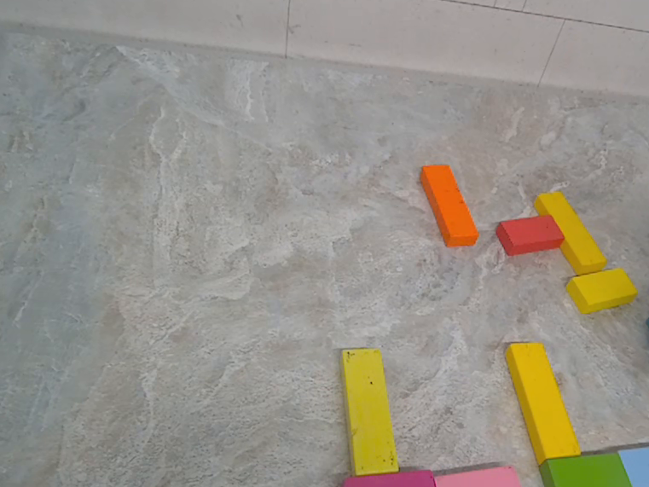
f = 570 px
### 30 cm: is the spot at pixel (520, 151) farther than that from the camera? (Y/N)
Y

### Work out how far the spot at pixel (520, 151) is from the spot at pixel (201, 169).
32.8 cm

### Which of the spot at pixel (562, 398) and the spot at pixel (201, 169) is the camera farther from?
the spot at pixel (201, 169)

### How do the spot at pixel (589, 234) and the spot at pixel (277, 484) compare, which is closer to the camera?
the spot at pixel (277, 484)

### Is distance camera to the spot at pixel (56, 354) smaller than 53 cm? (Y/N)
Y

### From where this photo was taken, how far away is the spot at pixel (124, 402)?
38.0 cm

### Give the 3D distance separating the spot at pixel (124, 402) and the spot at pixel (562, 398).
30.8 cm

